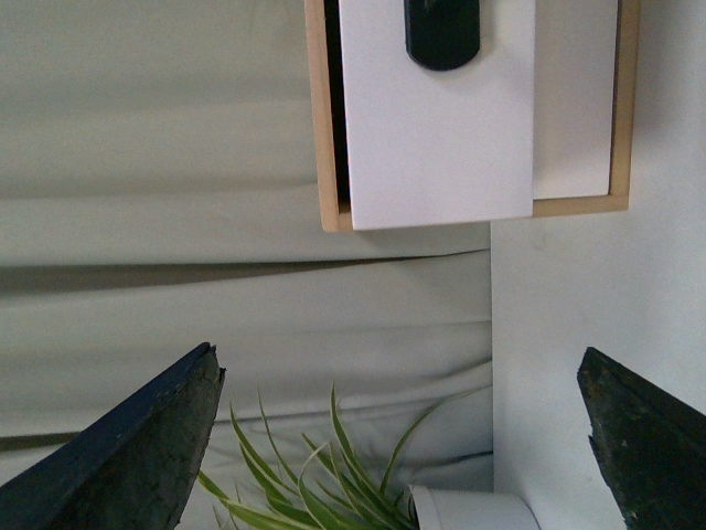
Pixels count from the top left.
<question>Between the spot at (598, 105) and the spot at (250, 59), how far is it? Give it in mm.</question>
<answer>373 mm.</answer>
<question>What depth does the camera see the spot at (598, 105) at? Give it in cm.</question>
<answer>28.2 cm.</answer>
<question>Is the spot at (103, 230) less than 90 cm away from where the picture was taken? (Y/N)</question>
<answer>Y.</answer>
